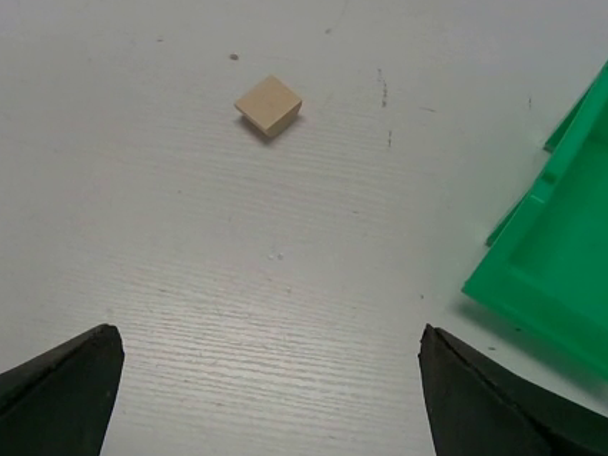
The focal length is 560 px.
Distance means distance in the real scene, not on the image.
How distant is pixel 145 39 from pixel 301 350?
255 millimetres

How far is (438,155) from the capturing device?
0.391 m

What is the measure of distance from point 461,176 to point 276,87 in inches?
5.42

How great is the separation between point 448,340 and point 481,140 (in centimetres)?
29.6

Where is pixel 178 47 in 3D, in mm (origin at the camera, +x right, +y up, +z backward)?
(-92, 130, -417)

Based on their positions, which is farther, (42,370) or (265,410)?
(265,410)

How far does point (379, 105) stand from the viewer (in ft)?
1.332

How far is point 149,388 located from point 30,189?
15.4 centimetres

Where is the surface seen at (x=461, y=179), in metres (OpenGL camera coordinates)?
(0.106, 0.032, -0.384)

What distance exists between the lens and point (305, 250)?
355 mm

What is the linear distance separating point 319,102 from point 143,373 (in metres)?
0.219

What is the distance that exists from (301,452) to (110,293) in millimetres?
147

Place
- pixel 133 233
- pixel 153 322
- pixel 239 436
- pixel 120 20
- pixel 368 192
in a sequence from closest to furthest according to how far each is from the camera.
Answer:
pixel 239 436
pixel 153 322
pixel 133 233
pixel 368 192
pixel 120 20

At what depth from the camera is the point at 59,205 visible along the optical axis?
1.174ft

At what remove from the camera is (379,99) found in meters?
0.408

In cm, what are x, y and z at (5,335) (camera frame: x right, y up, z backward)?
(-17.6, -6.3, -32.0)

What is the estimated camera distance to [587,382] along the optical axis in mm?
329

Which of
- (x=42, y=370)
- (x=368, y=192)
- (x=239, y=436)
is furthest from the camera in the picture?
(x=368, y=192)

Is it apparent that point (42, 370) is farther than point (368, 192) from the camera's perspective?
No

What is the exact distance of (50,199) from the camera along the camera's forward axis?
0.360 metres

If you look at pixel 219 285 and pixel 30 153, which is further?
pixel 30 153

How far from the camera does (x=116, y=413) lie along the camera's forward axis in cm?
30.6

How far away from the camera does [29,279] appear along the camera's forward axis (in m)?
0.336
